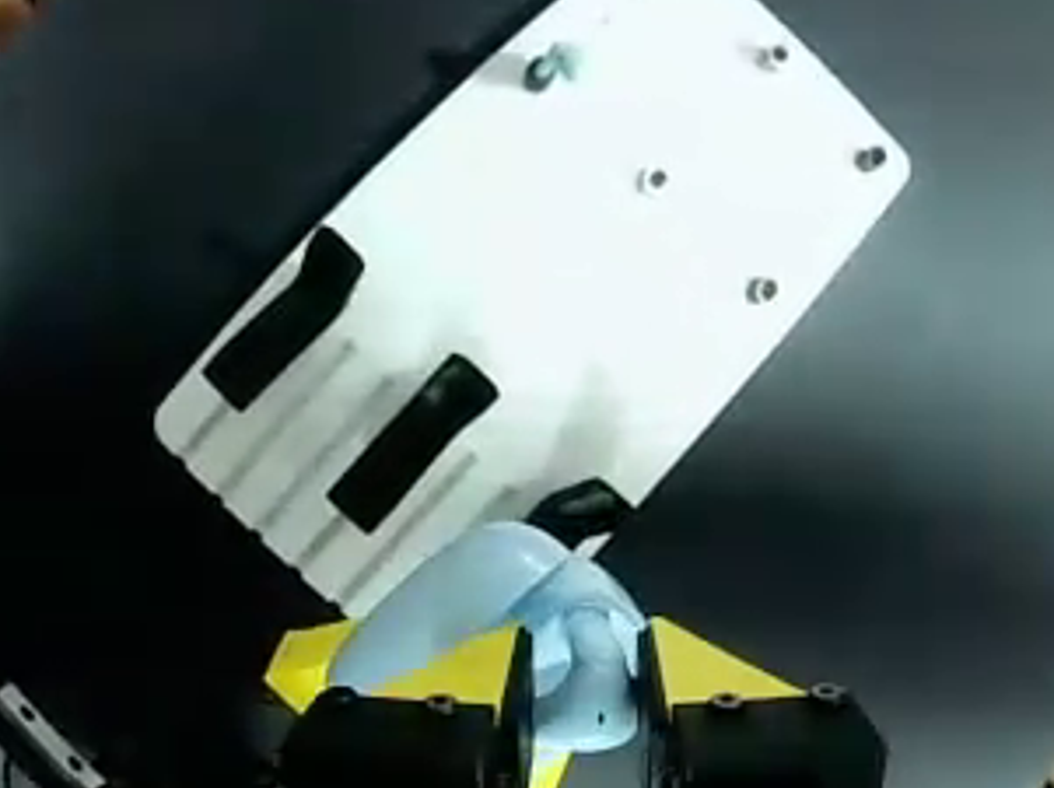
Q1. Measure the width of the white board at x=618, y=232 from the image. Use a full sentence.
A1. The white board at x=618, y=232 is roughly 16cm across.

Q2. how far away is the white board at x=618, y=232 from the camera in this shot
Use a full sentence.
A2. The distance from the camera to the white board at x=618, y=232 is 28cm.

